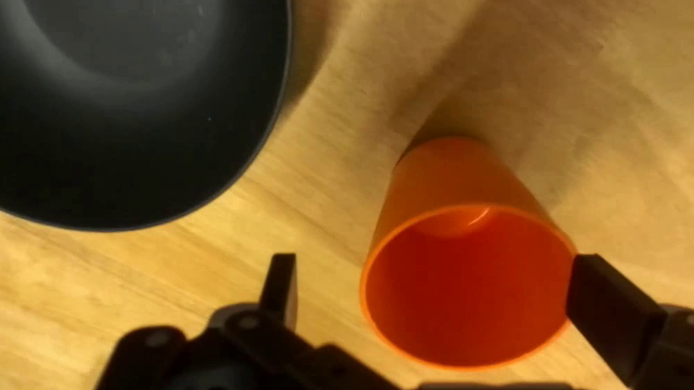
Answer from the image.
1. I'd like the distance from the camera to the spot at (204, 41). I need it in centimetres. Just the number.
22.8
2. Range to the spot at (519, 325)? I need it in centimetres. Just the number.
19.7
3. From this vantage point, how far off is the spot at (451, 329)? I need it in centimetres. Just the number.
20.9
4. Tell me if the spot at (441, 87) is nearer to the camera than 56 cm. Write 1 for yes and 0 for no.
1
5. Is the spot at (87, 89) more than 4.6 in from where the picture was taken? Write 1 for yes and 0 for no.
1
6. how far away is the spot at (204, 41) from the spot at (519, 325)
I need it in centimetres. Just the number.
17.9
